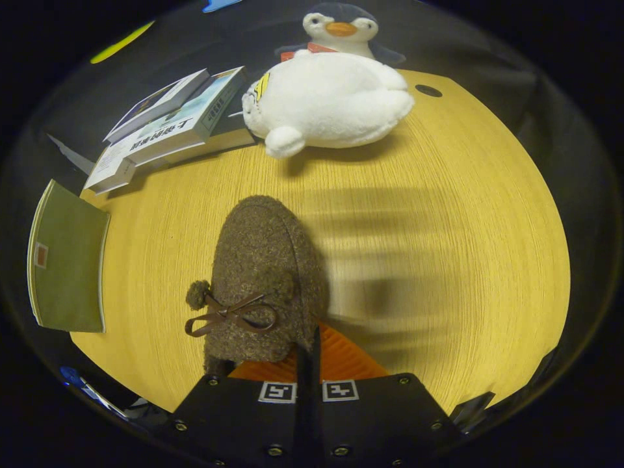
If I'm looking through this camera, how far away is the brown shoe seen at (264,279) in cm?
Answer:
approximately 12 cm
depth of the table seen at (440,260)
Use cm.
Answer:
approximately 18 cm
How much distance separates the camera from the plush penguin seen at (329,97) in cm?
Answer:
approximately 15 cm
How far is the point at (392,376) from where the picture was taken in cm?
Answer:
approximately 6 cm
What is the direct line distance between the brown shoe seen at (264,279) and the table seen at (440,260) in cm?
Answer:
approximately 16 cm
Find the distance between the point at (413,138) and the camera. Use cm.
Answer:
approximately 23 cm
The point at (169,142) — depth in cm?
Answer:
approximately 21 cm
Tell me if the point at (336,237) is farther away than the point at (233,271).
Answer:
yes
